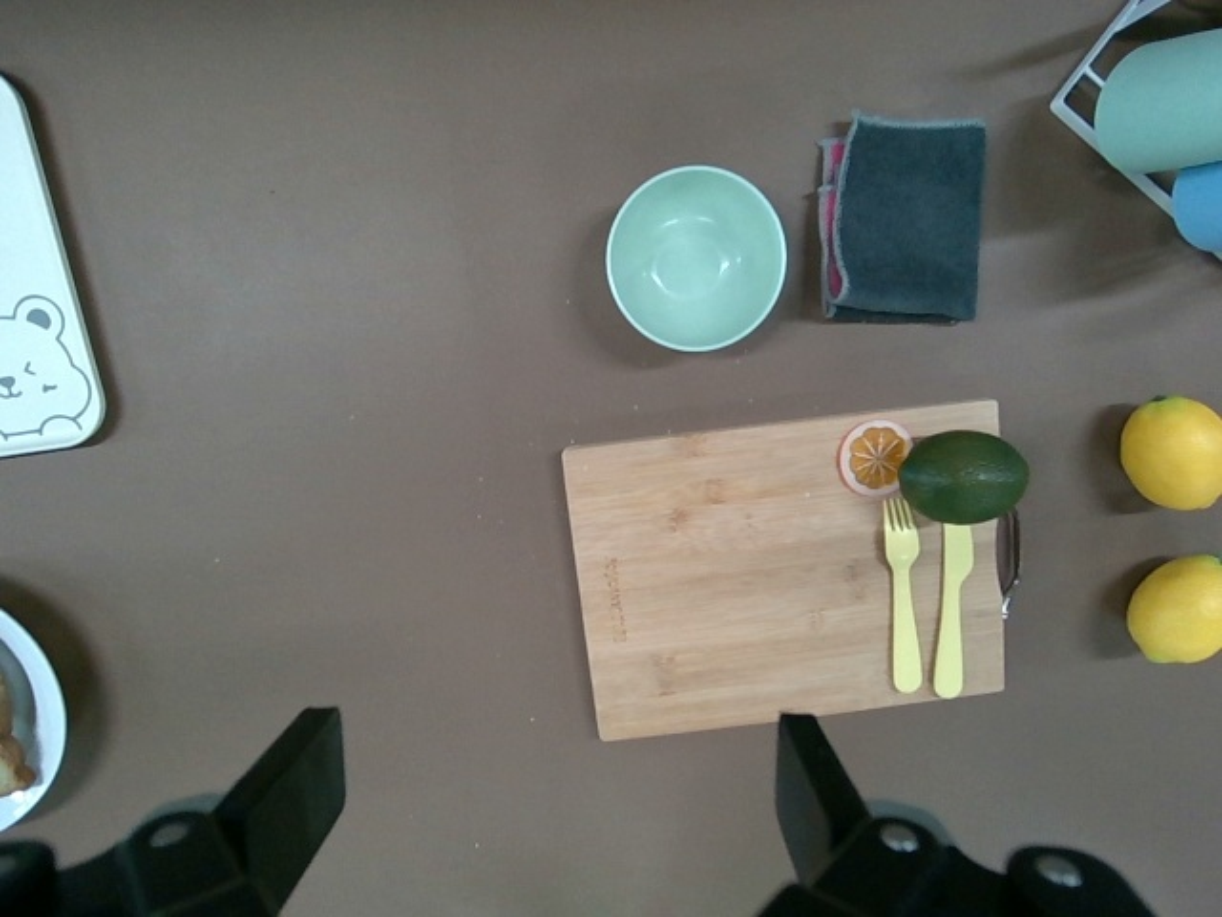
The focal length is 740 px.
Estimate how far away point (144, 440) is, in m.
0.555
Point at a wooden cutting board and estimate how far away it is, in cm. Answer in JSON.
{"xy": [736, 577], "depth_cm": 56.7}
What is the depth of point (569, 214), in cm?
53.3
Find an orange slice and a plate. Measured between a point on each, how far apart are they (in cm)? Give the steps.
Orange slice: at (875, 447), depth ≈ 54.7 cm
Plate: at (41, 715), depth ≈ 56.0 cm
Gap in the image plane ≈ 66.4 cm
Depth gap = 56.0 - 54.7 = 1.3 cm
Total distance = √(gap in the image plane² + depth gap²) = √(66.4² + 1.3²) = 66.4 cm
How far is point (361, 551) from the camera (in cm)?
57.3
